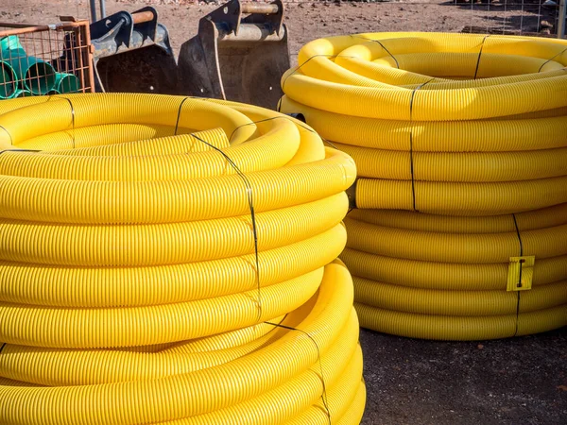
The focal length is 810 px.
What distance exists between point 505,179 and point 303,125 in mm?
1397

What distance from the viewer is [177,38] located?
14.4 metres

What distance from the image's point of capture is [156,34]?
8836mm

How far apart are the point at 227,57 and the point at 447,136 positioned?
16.1ft

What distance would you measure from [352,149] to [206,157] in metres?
1.85

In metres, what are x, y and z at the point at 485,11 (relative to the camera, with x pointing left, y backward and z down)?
(-4.33, -17.34, -4.31)

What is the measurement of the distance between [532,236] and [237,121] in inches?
87.3

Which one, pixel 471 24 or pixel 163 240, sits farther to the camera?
pixel 471 24

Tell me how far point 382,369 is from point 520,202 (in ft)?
4.62

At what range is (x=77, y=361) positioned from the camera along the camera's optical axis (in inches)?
143

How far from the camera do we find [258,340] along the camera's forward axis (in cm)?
412

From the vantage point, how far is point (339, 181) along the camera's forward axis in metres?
4.12

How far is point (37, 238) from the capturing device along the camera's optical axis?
3.54 metres

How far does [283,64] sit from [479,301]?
16.5ft

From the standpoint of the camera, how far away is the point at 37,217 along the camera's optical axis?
3566 mm

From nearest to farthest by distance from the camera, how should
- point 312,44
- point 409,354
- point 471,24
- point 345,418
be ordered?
1. point 345,418
2. point 409,354
3. point 312,44
4. point 471,24

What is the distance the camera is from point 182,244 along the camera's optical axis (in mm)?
3588

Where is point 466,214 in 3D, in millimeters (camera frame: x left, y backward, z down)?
(-1238, -5477, 16)

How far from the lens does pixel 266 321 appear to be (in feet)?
13.6

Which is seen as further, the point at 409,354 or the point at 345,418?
the point at 409,354

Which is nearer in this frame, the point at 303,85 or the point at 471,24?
the point at 303,85

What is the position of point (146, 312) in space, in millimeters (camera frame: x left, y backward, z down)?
(618, -3633, 448)

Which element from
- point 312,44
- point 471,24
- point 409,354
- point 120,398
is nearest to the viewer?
point 120,398
